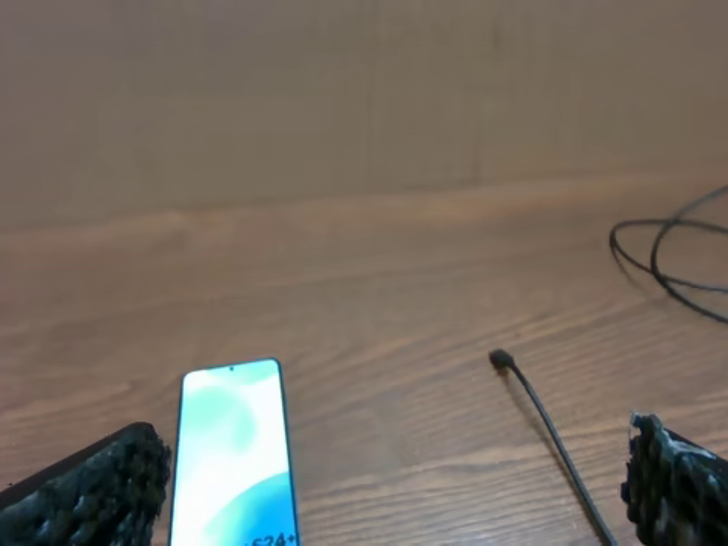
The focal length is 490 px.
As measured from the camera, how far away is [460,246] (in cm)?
54.5

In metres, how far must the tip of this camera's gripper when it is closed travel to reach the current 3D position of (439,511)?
0.255

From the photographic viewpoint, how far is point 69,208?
0.571 m

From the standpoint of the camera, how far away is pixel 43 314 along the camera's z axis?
1.516ft

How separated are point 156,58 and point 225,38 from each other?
0.227 ft

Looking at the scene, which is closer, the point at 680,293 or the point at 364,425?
the point at 364,425

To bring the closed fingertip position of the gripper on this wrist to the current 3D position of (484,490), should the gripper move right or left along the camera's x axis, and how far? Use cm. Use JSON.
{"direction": "right", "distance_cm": 7.5}

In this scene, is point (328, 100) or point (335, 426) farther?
point (328, 100)

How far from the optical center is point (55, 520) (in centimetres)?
7.2

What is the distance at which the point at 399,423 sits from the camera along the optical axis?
36.7cm

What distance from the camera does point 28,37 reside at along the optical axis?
0.471 m

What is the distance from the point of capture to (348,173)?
0.617 m

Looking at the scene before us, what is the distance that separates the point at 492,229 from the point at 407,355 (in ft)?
0.734

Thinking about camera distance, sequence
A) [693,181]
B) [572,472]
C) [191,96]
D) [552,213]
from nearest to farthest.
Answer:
[572,472]
[191,96]
[552,213]
[693,181]

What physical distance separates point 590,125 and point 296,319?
1.582ft

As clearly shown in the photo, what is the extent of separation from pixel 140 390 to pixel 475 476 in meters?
0.262

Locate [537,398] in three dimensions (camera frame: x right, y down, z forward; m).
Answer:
(0.139, 0.100, 0.384)

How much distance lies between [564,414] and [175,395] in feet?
0.990

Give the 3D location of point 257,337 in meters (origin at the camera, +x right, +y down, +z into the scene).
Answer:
(-0.092, 0.056, 0.438)

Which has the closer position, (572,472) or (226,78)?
(572,472)

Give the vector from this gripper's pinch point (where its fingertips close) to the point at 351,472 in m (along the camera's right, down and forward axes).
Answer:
(-0.015, 0.103, 0.243)

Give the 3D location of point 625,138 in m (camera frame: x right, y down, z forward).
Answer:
(0.372, -0.191, 0.671)

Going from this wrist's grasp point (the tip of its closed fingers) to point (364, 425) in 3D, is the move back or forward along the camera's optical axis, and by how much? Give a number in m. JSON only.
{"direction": "forward", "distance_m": 0.272}

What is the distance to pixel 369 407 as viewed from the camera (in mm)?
380

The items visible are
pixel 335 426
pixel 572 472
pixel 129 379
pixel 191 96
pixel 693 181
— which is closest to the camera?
pixel 572 472

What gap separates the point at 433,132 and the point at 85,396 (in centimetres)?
45.5

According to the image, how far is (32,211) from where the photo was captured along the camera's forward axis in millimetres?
565
